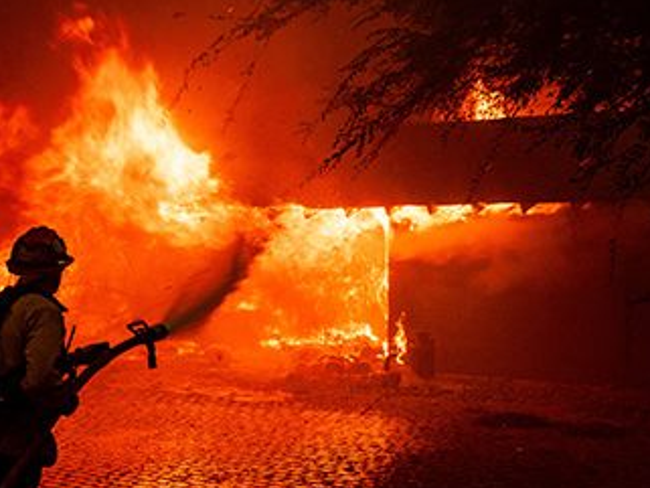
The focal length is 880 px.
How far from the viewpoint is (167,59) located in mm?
21417

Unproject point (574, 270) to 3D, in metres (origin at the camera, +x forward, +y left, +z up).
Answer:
(15.50, -4.21, -0.45)

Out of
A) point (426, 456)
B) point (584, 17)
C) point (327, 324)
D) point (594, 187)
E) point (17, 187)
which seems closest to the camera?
point (584, 17)

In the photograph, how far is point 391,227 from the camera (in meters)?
17.0

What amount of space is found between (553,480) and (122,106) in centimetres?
1310

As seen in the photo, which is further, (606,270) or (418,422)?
(606,270)

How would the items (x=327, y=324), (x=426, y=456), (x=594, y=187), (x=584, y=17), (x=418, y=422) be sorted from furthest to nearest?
1. (x=327, y=324)
2. (x=594, y=187)
3. (x=418, y=422)
4. (x=426, y=456)
5. (x=584, y=17)

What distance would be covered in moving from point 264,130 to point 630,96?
13.4 m

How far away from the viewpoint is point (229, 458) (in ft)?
31.7

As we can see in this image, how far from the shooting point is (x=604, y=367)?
15.3 meters

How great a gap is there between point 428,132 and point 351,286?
511cm

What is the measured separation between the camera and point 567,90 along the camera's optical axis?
7.63m

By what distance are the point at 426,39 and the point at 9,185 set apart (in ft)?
38.0

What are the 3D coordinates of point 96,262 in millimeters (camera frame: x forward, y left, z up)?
(19868, 5240, -415)

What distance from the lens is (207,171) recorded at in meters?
19.0

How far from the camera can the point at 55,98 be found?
1804cm

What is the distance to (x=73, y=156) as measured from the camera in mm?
17896

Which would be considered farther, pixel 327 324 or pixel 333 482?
pixel 327 324

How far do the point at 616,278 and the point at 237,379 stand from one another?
6.62m

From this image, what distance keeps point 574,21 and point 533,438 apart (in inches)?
213

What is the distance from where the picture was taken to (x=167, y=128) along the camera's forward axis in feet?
63.9

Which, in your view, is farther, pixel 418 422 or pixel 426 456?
pixel 418 422

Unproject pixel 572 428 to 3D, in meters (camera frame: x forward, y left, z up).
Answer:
(11.70, -3.16, -2.37)
